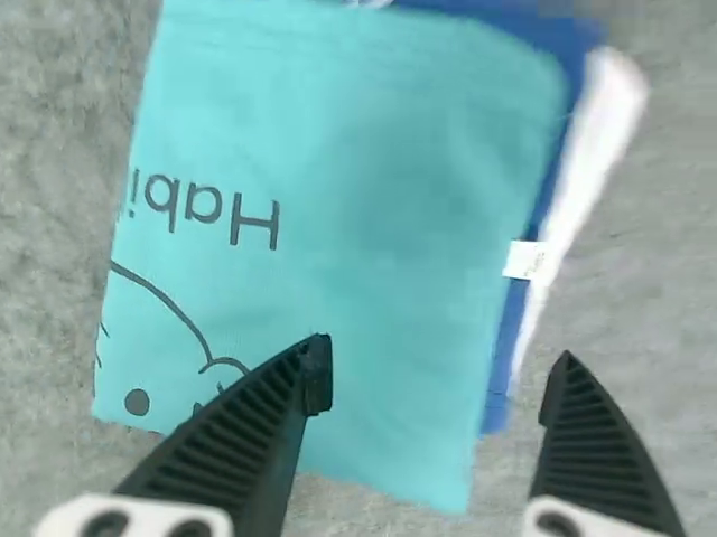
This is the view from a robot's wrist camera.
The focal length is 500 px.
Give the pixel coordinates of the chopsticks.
Chopsticks not visible
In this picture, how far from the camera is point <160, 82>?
Roughly 6.6 inches
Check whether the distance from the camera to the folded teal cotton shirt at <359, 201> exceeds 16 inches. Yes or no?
No
